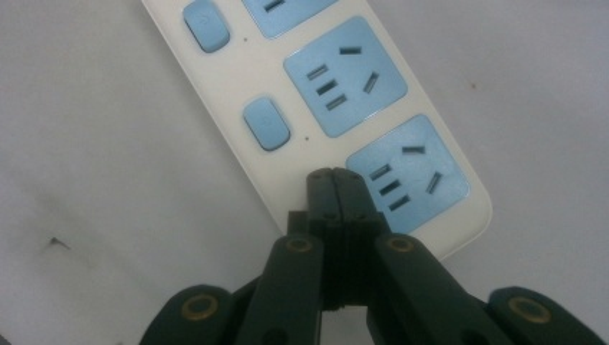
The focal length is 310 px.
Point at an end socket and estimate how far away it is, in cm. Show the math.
Position in the image: (408, 173)
Edge pixels: (383, 137), (436, 216)
Span in pixels = sqrt((436 - 383)**2 + (216 - 137)**2) = 95 px
Physical span ~ 3.4 cm
Depth = focal length * physical span / span in pixels = 310 * 3.4 / 95 = 11.1 cm
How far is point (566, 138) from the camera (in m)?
0.14
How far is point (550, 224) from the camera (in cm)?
14.4
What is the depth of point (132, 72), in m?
0.14
